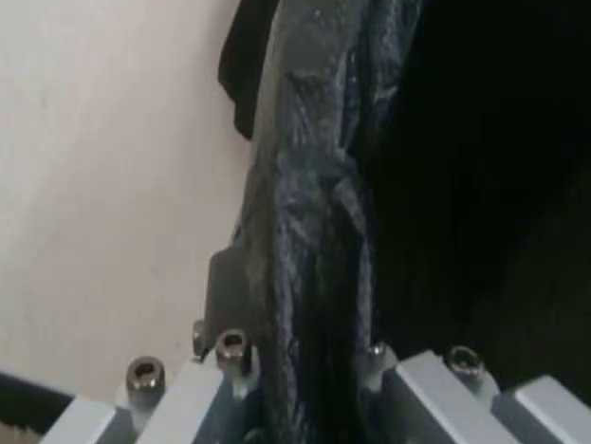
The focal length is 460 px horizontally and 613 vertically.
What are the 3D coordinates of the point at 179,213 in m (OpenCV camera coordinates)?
(-0.109, -0.006, 0.426)

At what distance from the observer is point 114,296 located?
1.516 ft

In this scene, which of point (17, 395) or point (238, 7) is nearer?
point (238, 7)

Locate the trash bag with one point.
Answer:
[304, 235]

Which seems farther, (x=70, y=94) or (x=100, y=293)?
(x=100, y=293)

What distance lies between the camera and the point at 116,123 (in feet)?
1.205

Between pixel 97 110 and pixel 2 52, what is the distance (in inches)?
2.96

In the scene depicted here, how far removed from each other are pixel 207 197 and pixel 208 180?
0.015 metres

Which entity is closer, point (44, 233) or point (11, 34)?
point (11, 34)

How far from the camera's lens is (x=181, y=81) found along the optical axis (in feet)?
1.180

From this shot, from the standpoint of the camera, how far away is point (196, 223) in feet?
1.429

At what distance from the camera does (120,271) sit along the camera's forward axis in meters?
0.448

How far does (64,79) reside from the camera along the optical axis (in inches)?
13.36

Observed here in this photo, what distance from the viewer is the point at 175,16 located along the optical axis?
33.1cm

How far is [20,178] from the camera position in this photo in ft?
1.234

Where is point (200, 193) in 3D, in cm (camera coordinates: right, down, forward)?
(-8.8, -2.0, 41.9)

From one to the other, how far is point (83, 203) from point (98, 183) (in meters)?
0.023

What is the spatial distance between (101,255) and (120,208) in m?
0.049
